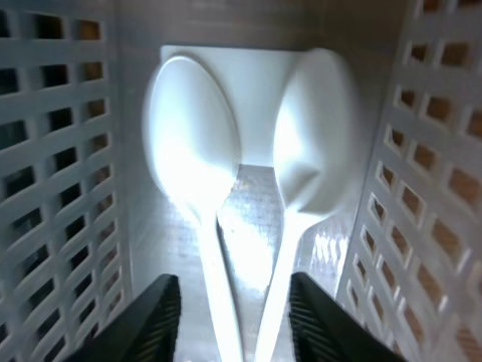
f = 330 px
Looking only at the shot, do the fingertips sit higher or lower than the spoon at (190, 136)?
lower
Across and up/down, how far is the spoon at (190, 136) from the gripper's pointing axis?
left by 1.5 cm; up by 3.4 cm
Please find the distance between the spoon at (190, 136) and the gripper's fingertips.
6.2 cm
